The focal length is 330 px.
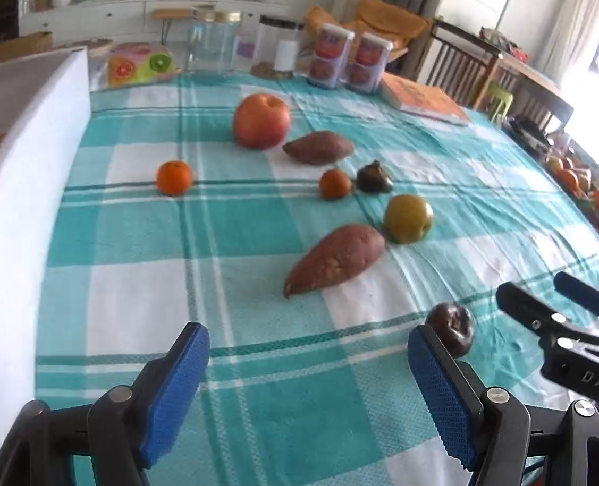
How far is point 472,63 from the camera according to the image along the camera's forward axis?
177.9 centimetres

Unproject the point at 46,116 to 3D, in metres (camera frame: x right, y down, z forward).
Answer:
(-0.210, -0.104, 0.197)

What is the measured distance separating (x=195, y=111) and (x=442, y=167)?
0.37 m

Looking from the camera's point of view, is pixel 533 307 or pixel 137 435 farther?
pixel 533 307

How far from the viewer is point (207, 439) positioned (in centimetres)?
16.1

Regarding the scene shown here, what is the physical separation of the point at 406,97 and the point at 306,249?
0.48 metres

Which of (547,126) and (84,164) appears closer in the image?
(84,164)

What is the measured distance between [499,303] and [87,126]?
468 millimetres

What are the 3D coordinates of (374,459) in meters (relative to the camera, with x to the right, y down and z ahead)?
(0.047, 0.136, 0.171)

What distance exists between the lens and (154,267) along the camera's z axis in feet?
0.76

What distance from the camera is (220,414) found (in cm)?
17.5

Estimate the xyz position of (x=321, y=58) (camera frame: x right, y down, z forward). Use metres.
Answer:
(0.039, -0.337, 0.533)

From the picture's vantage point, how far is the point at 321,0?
7.705 ft

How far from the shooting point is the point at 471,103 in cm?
182.9

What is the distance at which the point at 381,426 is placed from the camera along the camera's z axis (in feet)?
0.61

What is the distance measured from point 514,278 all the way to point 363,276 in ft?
0.67

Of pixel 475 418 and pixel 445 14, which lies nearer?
pixel 475 418

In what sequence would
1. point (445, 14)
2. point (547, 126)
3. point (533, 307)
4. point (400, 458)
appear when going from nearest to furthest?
point (533, 307) → point (400, 458) → point (445, 14) → point (547, 126)

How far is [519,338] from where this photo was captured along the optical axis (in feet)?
0.86

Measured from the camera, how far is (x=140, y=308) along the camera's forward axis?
0.21 m

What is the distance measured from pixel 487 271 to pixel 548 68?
3.47 meters

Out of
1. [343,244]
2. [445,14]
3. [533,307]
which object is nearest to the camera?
[533,307]

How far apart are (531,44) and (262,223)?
364.1cm
